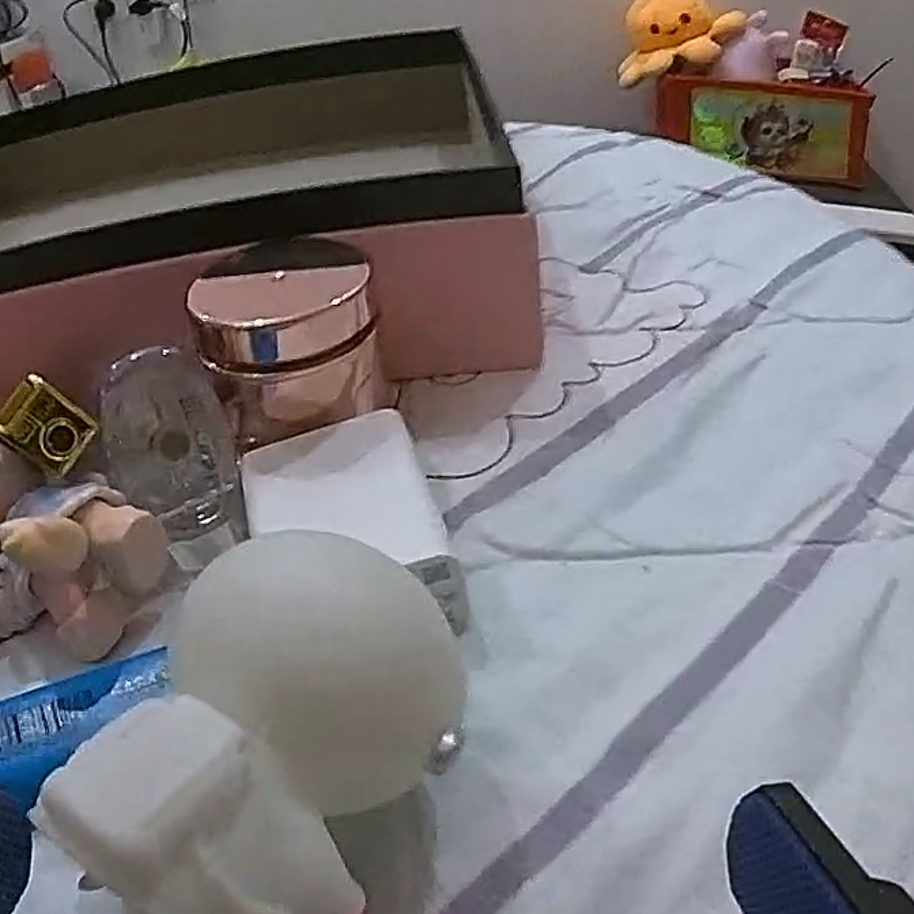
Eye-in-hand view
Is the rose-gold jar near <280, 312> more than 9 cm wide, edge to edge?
no
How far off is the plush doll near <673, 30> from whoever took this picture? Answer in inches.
around 38 in
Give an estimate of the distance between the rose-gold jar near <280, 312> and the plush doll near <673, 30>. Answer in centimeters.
around 114 cm
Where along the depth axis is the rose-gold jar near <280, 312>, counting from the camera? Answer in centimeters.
around 18 cm
